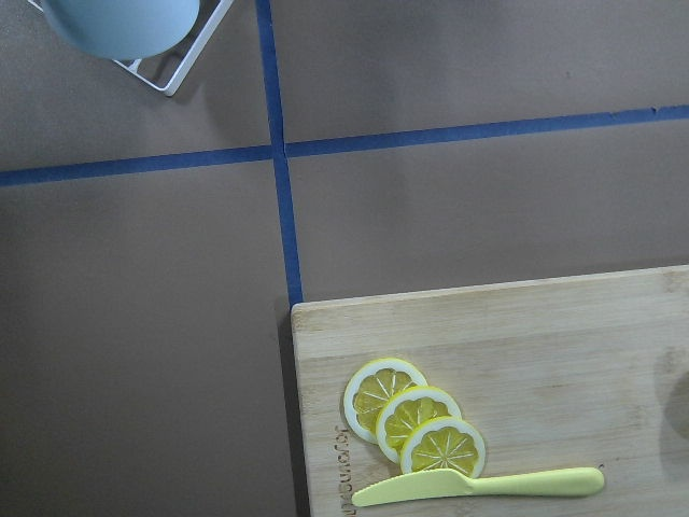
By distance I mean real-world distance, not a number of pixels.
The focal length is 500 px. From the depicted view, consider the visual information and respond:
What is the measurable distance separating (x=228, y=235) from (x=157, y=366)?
10.3 centimetres

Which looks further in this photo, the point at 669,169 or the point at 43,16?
the point at 669,169

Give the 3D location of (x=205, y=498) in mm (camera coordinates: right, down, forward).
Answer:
(-98, 166, 352)

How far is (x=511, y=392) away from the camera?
343 mm

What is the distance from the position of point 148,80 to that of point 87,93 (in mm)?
42

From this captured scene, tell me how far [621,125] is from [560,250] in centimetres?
9.8

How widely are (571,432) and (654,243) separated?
146 millimetres

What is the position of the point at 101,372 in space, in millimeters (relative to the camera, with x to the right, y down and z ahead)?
(-167, 76, 345)

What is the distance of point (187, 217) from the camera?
1.122ft

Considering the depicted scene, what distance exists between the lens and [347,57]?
34.2 cm

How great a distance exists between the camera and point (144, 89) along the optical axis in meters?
0.34

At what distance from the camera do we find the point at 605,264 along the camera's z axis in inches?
14.02

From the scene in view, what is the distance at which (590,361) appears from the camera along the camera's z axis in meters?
0.34

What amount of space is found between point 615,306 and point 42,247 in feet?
1.29

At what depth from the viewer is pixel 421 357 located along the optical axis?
1.112 ft

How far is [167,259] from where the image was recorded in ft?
1.12

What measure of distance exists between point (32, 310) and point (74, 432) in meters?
0.09

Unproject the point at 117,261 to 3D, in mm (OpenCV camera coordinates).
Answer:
(-155, 0, 341)

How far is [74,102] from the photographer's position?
335 millimetres
